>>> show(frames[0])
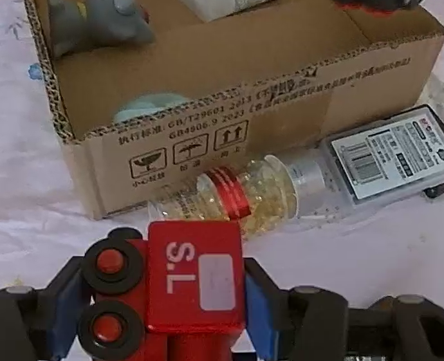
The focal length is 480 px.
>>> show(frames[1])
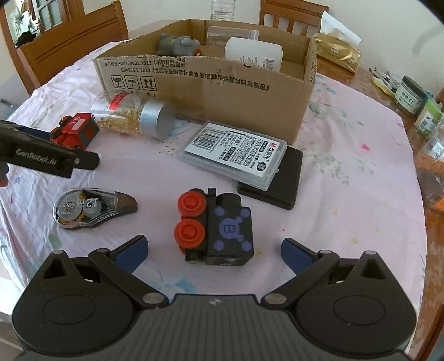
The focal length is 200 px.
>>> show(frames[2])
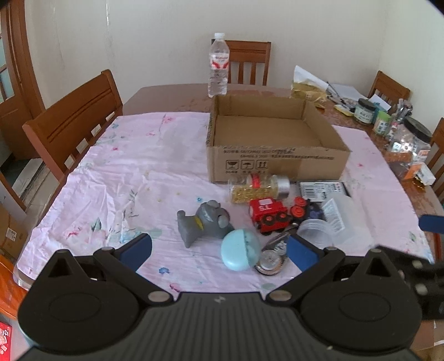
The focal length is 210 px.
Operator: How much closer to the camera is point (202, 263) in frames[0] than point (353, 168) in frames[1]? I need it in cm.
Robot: 5.9 cm
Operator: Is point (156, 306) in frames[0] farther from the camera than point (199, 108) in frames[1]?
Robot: no
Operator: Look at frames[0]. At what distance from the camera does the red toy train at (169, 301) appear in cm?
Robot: 12.9 cm
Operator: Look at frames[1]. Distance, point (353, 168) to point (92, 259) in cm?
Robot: 24.8 cm
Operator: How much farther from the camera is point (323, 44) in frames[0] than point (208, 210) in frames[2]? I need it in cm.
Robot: 8.8 cm
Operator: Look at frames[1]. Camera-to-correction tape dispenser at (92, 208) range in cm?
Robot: 15.5 cm
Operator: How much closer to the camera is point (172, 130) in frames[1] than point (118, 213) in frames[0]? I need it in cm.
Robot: 6.3 cm
